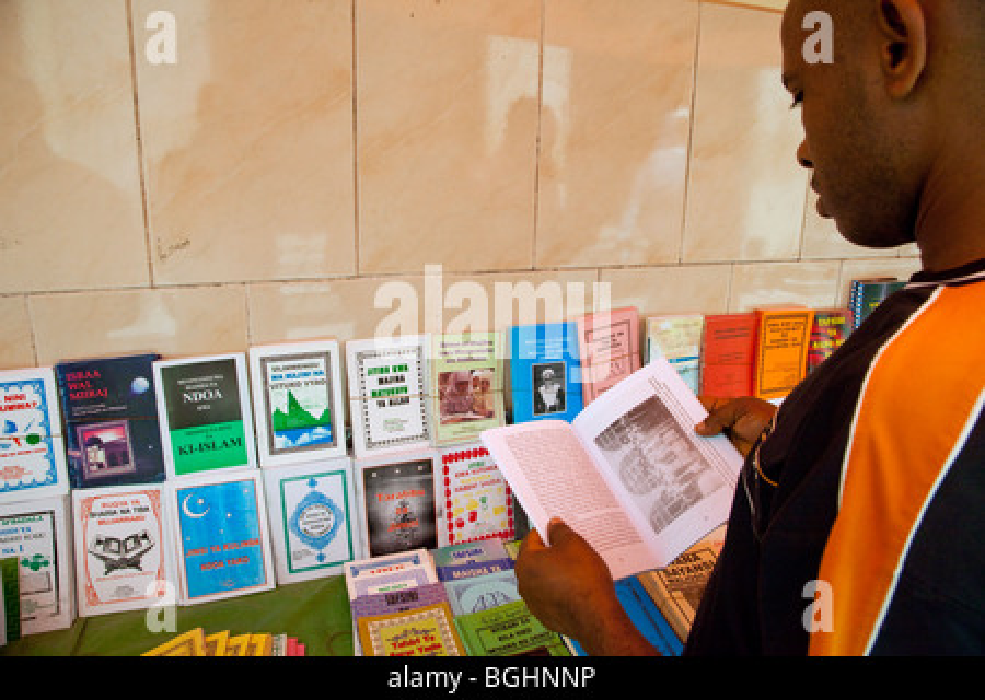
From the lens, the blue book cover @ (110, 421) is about 1167 mm away.
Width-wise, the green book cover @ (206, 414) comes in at 163 mm.
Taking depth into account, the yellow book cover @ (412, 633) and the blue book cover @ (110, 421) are 545 mm apart.
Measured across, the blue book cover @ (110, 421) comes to 135 mm.
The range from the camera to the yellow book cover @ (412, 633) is 1123 mm.
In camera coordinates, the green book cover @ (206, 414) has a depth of 1207 mm.
